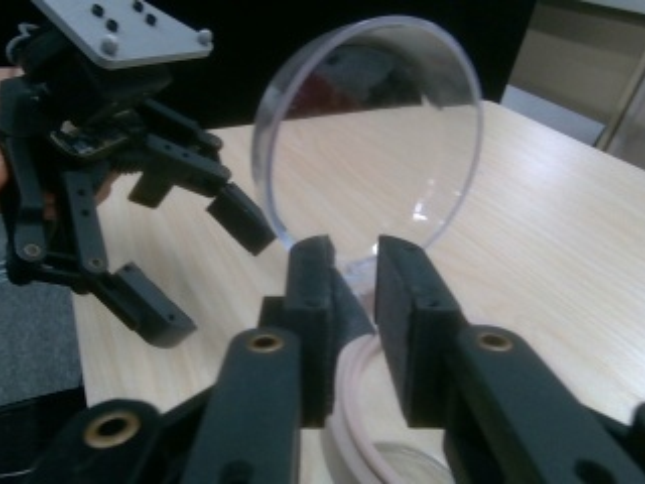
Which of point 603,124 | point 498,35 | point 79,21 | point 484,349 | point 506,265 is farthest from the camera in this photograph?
point 603,124

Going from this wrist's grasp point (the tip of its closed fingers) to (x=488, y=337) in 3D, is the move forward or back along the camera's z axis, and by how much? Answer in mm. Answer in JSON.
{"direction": "back", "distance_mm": 43}

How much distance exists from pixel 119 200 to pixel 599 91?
1.878 meters

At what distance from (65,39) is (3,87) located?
0.042 metres

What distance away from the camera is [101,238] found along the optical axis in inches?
7.15

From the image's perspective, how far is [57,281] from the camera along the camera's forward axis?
17.0cm

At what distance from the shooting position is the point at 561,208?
1.401ft

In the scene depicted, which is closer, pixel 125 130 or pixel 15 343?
pixel 125 130

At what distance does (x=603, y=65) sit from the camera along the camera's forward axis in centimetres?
164.6

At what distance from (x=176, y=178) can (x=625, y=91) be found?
184.2 cm

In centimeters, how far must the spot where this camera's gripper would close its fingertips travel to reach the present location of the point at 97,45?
12.7

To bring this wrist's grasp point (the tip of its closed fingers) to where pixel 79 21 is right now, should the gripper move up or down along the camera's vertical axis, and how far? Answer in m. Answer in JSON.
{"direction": "up", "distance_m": 0.088}

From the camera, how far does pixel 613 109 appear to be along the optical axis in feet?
5.448

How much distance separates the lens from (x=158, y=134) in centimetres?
24.0

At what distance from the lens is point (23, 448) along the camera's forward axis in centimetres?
33.9

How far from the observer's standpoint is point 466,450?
6.9cm

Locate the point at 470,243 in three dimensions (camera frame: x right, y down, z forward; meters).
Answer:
(0.123, 0.001, 0.369)

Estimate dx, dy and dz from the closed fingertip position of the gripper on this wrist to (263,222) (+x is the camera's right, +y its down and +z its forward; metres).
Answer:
(-0.041, -0.018, 0.141)

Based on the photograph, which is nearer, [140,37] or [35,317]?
[140,37]

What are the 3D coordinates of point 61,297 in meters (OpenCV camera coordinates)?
(-0.687, 0.146, 1.130)

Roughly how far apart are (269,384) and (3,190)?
7.18 inches

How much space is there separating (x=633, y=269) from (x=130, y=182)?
1.423ft

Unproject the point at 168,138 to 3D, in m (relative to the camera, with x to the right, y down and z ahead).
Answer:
(-0.087, -0.058, 0.243)

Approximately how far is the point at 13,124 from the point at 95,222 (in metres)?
0.052

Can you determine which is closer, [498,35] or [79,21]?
[79,21]

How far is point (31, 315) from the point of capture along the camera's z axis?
1.073 m

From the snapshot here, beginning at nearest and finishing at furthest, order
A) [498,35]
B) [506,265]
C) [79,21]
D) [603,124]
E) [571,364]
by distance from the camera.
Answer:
1. [79,21]
2. [571,364]
3. [506,265]
4. [498,35]
5. [603,124]
